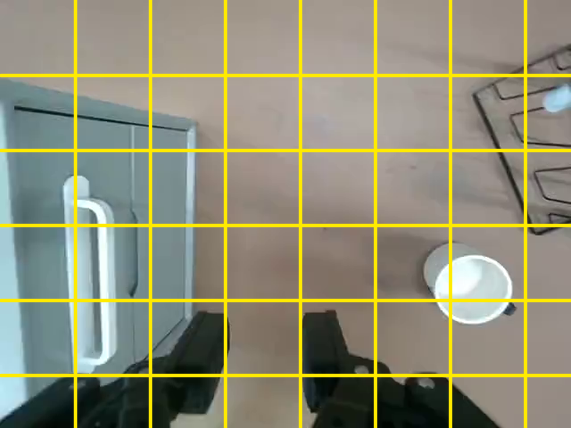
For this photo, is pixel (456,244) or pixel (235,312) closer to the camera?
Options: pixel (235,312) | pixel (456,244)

pixel (456,244)

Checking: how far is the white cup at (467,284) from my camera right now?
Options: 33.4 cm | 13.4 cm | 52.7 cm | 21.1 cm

52.7 cm

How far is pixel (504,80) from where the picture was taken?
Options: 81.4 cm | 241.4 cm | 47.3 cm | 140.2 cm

47.3 cm

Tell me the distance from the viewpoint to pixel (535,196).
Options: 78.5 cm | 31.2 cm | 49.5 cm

49.5 cm

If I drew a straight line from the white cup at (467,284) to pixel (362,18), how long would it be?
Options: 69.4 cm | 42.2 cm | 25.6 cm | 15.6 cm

42.2 cm

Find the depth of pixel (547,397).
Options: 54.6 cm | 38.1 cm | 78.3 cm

54.6 cm

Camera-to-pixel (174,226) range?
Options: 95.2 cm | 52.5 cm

52.5 cm

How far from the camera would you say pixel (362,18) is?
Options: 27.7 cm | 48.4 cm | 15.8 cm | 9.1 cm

48.4 cm

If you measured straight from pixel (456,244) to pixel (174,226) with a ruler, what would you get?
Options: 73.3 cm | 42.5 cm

42.5 cm

